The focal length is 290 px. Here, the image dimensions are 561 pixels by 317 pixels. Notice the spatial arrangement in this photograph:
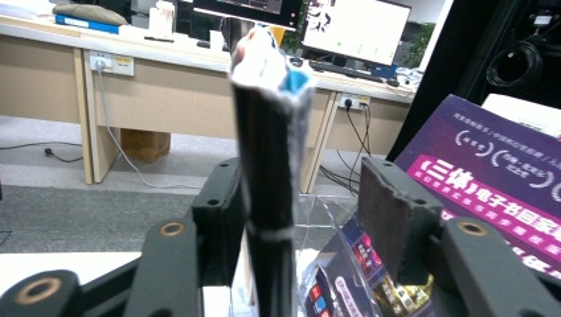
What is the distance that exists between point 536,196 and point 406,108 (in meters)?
1.579

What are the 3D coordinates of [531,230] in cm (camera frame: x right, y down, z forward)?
(16.6, 4.8, 18.8)

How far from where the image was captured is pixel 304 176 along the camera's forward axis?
1.789 meters

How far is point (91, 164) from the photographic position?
1416mm

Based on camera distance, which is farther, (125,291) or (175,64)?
(175,64)

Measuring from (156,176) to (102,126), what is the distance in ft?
1.335

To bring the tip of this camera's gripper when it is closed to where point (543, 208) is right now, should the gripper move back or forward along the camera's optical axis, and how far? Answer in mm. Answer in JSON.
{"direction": "forward", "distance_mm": 74}

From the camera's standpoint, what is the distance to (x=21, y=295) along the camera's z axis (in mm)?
52

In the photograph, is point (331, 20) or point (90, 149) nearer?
point (90, 149)

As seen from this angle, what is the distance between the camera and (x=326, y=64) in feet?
5.872

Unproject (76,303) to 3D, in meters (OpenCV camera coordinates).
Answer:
(-0.039, 0.028, 0.055)

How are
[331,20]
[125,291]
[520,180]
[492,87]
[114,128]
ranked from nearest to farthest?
[125,291] < [520,180] < [492,87] < [114,128] < [331,20]

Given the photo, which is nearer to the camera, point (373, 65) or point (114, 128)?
point (114, 128)

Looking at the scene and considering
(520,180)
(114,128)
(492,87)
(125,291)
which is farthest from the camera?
(114,128)

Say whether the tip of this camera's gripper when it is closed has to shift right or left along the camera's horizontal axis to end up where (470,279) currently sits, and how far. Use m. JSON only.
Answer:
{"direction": "right", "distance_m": 0.026}

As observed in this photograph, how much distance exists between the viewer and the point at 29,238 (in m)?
1.094

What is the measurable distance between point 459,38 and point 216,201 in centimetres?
147.1

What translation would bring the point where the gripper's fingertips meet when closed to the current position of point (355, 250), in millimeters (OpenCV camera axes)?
(67, 86, 178)

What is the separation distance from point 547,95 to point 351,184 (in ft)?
3.879

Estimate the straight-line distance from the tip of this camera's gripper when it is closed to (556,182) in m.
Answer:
0.188

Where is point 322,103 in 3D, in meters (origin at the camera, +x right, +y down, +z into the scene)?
(0.228, -0.298, 1.558)

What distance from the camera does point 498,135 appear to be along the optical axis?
0.225 metres

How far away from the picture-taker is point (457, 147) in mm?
246

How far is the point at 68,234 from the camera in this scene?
3.762 feet

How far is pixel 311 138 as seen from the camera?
5.440 ft

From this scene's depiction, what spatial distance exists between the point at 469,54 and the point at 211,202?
1487 mm

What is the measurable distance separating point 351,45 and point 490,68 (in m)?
0.842
